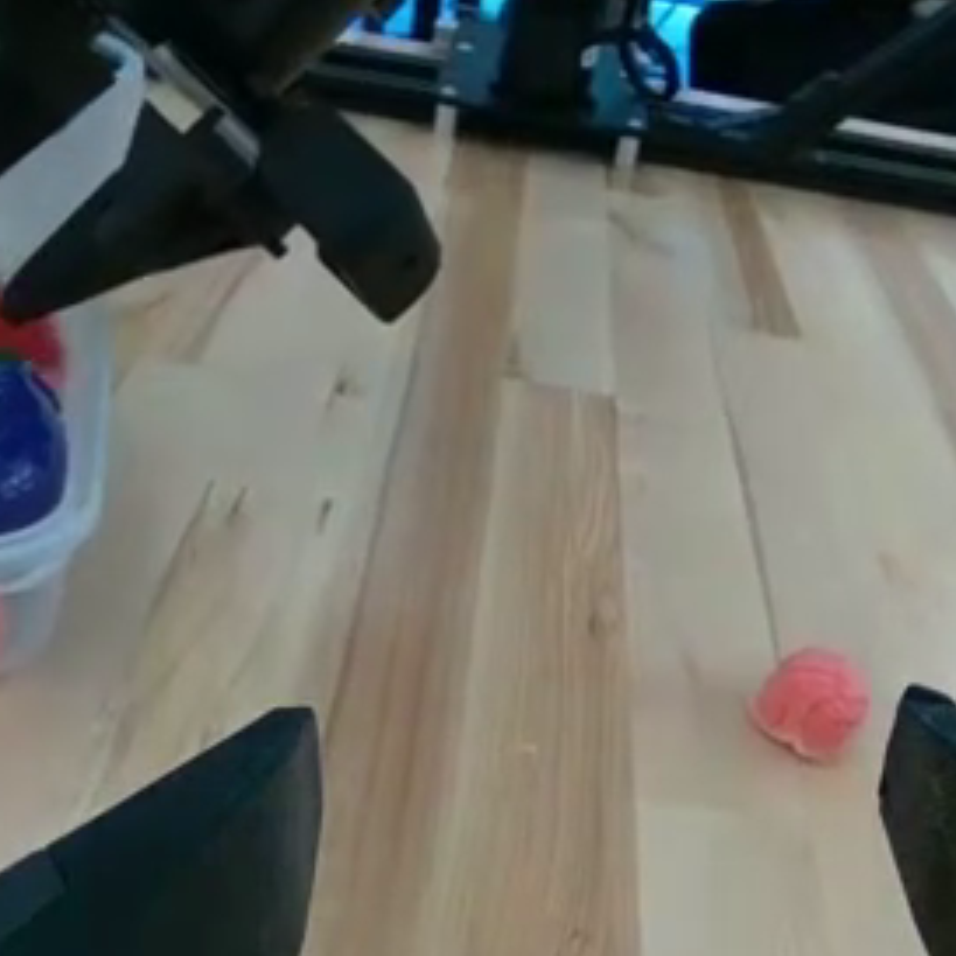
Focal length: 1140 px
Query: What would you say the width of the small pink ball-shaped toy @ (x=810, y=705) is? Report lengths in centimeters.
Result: 2.5 cm
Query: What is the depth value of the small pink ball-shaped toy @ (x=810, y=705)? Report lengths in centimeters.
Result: Roughly 29.5 cm.
